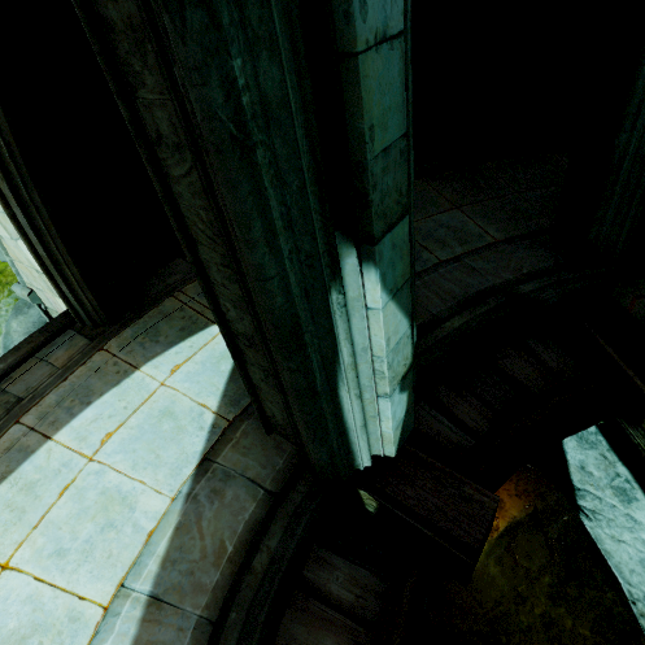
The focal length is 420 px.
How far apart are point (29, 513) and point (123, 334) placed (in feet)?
6.34

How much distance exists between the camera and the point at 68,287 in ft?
14.3

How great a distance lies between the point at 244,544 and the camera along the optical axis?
289 centimetres

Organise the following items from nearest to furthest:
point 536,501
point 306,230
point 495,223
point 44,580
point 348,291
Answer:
1. point 306,230
2. point 348,291
3. point 44,580
4. point 495,223
5. point 536,501

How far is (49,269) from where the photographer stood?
4.28 m

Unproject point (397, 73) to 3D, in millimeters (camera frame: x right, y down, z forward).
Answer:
(297, -985, 1580)

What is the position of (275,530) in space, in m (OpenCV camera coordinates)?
(-0.31, 1.37, 2.86)

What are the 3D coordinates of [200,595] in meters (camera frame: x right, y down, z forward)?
(-0.77, 1.70, 2.72)

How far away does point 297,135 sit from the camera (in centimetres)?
147

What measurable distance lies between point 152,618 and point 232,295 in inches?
81.7

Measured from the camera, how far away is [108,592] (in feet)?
9.24

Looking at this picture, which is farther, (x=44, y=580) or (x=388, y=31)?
(x=44, y=580)

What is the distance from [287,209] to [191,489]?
8.16 feet

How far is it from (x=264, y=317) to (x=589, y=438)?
176 inches

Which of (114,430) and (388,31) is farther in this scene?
(114,430)

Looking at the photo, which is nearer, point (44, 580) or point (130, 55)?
point (130, 55)

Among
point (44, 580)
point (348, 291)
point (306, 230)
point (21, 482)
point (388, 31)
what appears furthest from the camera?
point (21, 482)

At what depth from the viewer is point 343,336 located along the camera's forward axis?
7.35 feet

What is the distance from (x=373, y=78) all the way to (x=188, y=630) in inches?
122

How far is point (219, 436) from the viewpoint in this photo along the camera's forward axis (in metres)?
3.53

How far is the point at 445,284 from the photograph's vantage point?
4430 mm

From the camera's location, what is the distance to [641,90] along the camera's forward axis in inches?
122

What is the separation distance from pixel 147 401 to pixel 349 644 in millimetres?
2509
